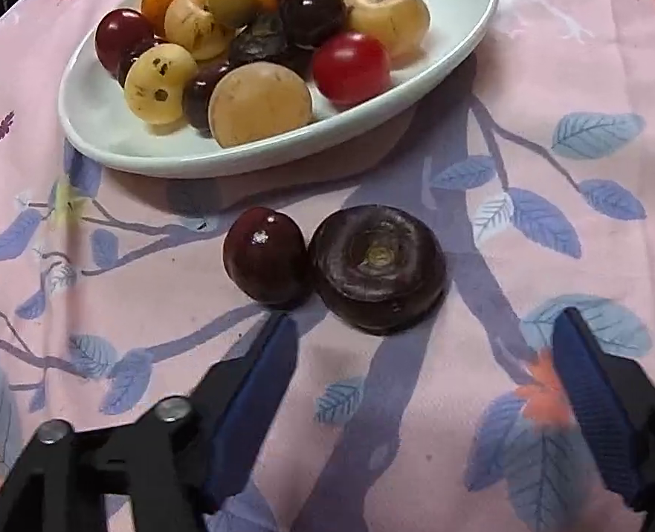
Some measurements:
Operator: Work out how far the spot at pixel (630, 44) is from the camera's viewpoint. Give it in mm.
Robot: Approximately 181 mm.
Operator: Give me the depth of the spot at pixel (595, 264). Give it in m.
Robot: Somewhere near 0.137 m.
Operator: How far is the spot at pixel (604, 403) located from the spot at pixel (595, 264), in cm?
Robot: That's roughly 7.7 cm.
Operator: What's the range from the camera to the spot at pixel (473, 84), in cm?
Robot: The depth is 19.1 cm.
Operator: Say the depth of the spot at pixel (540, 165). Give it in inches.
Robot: Somewhere near 6.4 in.
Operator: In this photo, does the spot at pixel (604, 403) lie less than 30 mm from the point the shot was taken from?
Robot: No
